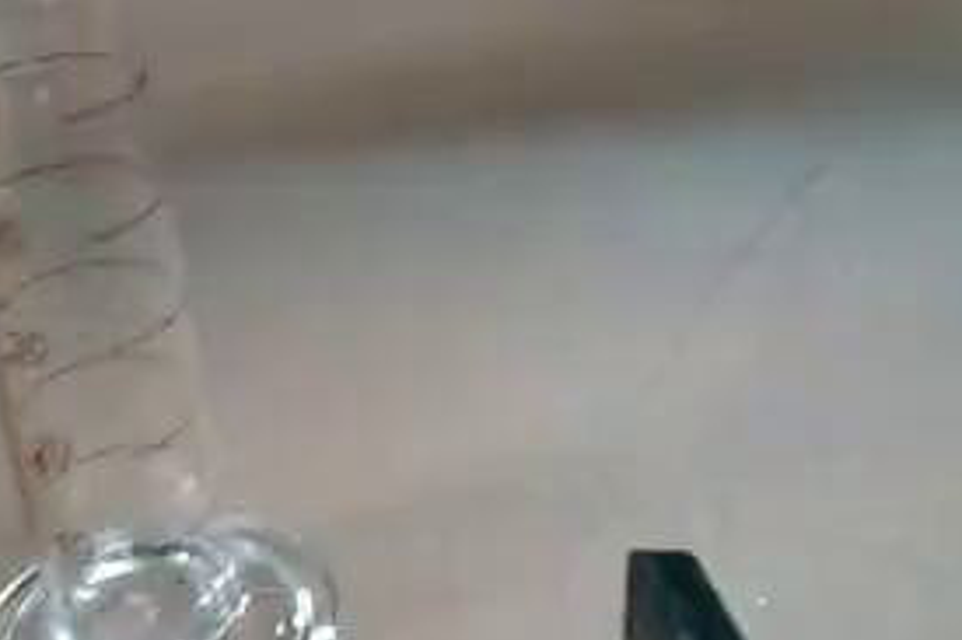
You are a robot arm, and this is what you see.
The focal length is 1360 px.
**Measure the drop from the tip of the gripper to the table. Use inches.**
The fingertips are 2.1 inches off the table.

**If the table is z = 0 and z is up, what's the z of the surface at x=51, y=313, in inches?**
Relative to the table, the height of the surface at x=51, y=313 is 2.6 inches.

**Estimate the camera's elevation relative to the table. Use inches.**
The lens's height over the table is 6.1 inches.

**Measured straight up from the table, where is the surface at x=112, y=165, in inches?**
Relative to the table, the height of the surface at x=112, y=165 is 3.4 inches.

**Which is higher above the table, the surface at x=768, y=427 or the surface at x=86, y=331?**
Of the surface at x=768, y=427 and the surface at x=86, y=331, the surface at x=86, y=331 is higher.

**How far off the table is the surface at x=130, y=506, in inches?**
Measured up from the table, the surface at x=130, y=506 is at 1.2 inches.

